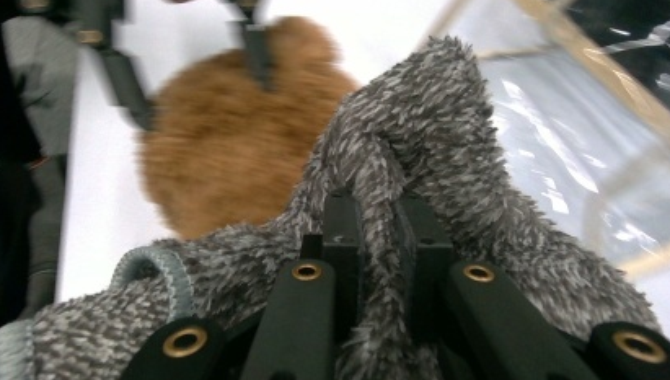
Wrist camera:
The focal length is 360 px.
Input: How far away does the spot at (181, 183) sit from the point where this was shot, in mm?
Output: Depth: 167 millimeters.
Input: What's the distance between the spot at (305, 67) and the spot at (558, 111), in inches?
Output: My estimate is 11.3 inches.
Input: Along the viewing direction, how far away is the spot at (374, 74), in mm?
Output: 352 millimeters.
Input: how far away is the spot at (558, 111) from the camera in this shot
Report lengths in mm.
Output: Roughly 345 millimeters.
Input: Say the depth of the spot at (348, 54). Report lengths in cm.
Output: I'd estimate 36.6 centimeters.
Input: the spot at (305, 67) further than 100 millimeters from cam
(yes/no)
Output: Yes.
